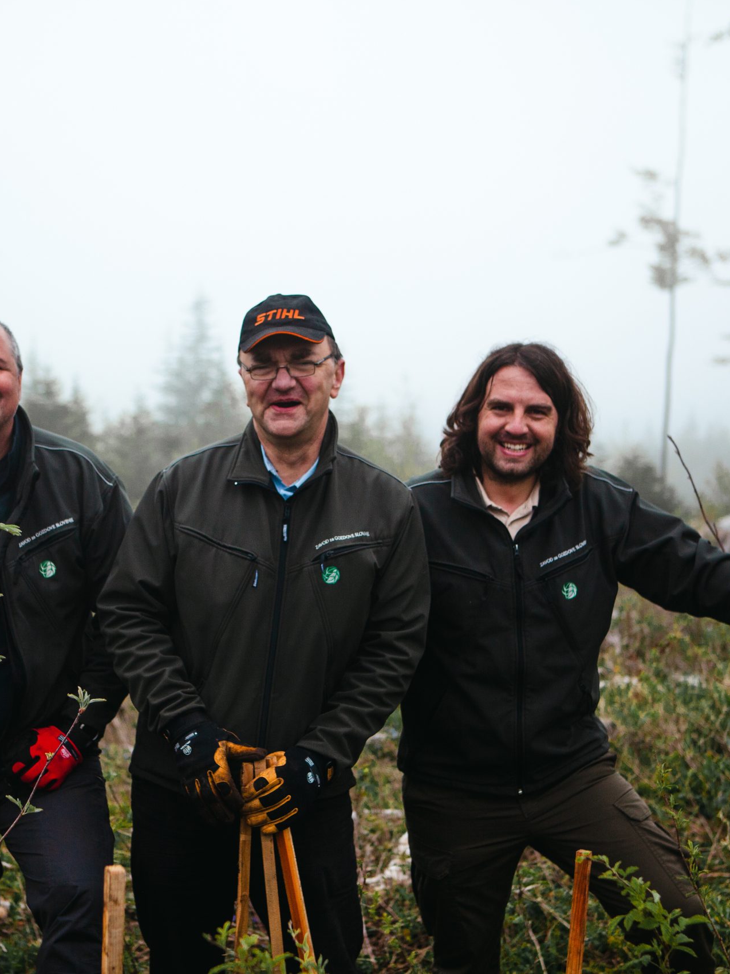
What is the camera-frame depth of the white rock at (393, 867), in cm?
385.5
